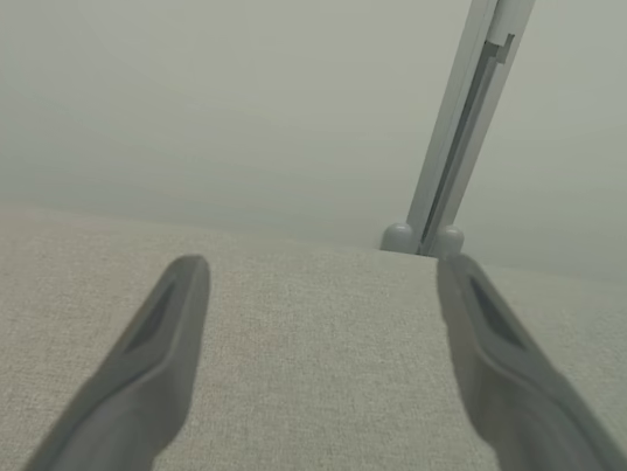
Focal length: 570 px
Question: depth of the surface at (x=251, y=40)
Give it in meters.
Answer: 0.631 meters

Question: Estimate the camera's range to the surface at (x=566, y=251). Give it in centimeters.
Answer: 81.6 centimeters

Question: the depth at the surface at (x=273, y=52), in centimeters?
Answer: 63.8 centimeters

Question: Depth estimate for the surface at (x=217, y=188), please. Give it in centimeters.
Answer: 71.9 centimeters

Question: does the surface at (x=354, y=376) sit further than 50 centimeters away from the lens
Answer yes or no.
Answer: No

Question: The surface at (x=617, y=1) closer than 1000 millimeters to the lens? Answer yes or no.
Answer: Yes

